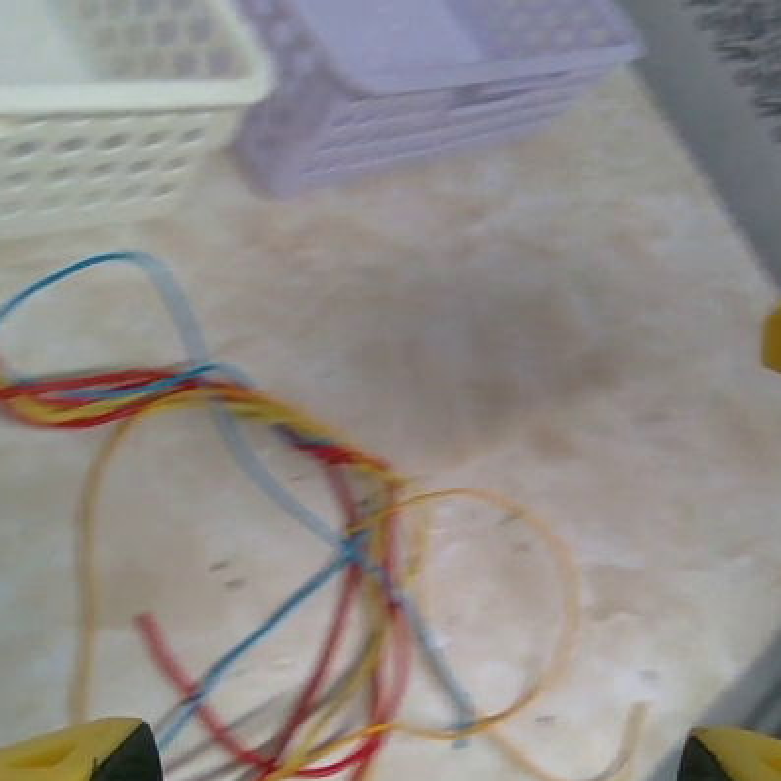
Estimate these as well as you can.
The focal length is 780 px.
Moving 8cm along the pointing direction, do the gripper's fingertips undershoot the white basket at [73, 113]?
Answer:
yes
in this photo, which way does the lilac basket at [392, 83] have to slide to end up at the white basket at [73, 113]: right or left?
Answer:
left
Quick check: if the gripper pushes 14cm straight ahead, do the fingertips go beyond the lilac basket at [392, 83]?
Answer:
no
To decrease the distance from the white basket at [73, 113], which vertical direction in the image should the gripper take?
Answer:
up
